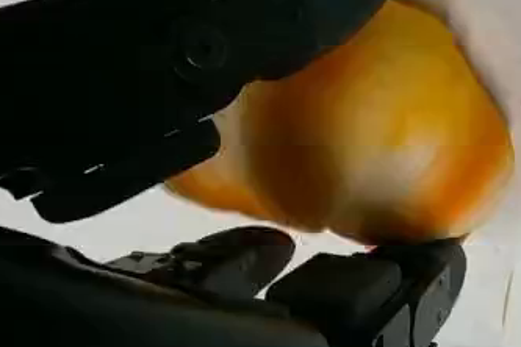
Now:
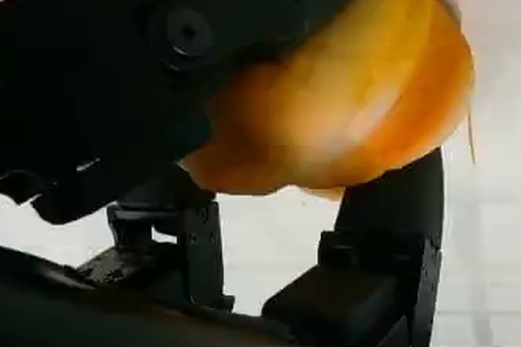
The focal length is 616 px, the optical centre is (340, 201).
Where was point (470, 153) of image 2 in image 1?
[500, 317]
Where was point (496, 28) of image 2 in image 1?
out of view
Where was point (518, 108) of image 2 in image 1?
out of view
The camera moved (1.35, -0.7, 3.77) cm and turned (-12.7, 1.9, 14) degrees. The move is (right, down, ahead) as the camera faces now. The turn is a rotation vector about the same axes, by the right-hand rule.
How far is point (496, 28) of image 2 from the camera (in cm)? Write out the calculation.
In image 1: out of view, so can't triangulate
Estimated depth ~ 14.6 cm
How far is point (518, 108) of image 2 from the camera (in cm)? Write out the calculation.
In image 1: out of view, so can't triangulate
Estimated depth ~ 17.6 cm
